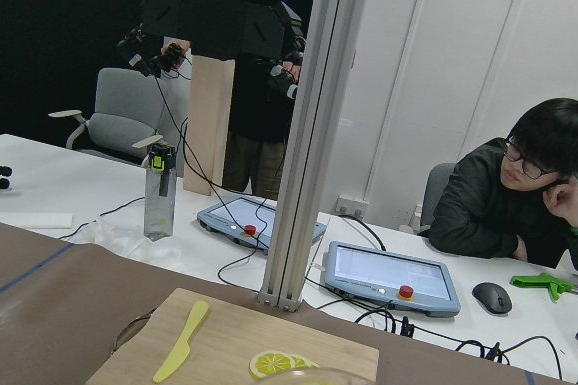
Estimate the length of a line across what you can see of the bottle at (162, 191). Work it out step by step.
Actual size ≈ 6.8 cm
Edges: (145, 191), (175, 192)
Apparent size = √((175 - 145)² + (192 - 191)²) = 30 px
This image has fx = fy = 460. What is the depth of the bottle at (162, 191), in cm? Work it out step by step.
Depth = focal length · actual size / apparent size = 460 · 6.8 / 30 = 104.3 cm
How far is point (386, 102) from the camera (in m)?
2.424
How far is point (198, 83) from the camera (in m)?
1.298
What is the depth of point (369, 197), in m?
2.652
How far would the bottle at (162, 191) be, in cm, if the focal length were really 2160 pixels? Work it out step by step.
Depth = focal length · actual size / apparent size = 2160 · 6.8 / 30 = 489.6 cm
